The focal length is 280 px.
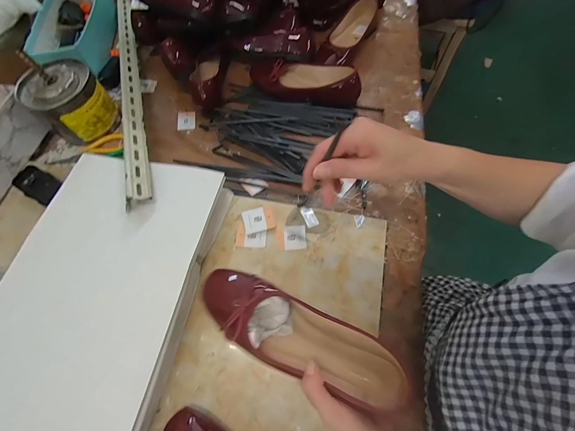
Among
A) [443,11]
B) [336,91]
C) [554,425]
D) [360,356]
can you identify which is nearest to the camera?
[554,425]

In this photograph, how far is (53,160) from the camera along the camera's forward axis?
0.581 meters

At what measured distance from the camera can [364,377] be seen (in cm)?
30.7

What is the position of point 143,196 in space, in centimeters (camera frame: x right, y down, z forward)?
(-21.4, -2.8, 41.3)

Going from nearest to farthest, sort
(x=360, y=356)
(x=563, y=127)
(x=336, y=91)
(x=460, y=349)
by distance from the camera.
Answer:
(x=460, y=349) < (x=360, y=356) < (x=336, y=91) < (x=563, y=127)

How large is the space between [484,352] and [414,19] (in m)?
0.823

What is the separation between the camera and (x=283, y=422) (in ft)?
1.214

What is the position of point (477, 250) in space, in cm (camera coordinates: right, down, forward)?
(78.7, 14.6, 115.2)

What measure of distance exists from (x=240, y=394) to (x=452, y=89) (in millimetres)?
1821

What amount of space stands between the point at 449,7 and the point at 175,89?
1015 millimetres

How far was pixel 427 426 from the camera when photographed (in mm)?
373

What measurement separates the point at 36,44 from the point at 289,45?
0.583 meters

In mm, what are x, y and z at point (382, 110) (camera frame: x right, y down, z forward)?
(205, -225, 598)

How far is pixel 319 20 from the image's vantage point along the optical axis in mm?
721

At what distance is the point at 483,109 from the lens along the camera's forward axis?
1.652 meters

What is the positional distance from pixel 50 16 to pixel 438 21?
4.065 feet

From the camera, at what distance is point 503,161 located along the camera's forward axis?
31.2 centimetres

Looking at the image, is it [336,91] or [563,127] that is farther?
[563,127]

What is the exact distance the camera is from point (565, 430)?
0.606 feet

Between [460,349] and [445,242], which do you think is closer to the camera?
[460,349]

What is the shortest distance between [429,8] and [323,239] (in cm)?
110.1

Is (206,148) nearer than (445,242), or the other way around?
(206,148)

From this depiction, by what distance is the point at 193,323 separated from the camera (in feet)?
1.371
